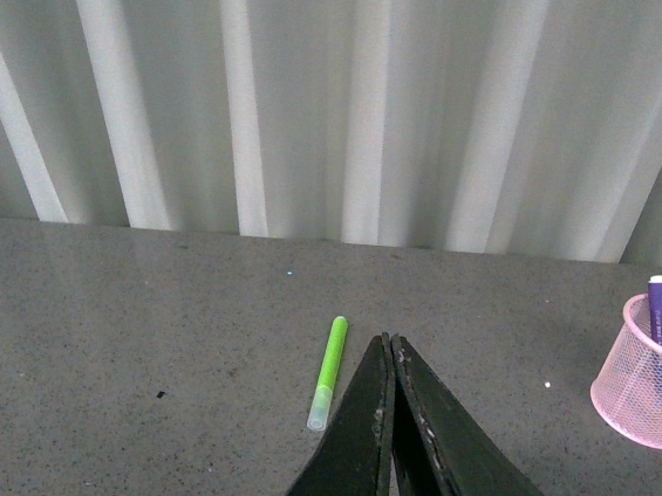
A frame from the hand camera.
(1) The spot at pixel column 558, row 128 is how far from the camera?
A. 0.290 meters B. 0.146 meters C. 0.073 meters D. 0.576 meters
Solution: D
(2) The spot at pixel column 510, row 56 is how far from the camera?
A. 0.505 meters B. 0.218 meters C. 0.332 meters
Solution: A
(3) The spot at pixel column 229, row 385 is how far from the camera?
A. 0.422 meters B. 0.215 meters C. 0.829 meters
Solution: A
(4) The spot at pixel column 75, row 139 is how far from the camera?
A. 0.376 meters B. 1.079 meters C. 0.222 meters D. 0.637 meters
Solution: D
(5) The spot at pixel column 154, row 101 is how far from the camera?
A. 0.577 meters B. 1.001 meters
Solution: A
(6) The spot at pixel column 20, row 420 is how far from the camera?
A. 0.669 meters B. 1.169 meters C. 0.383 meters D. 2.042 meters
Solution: C
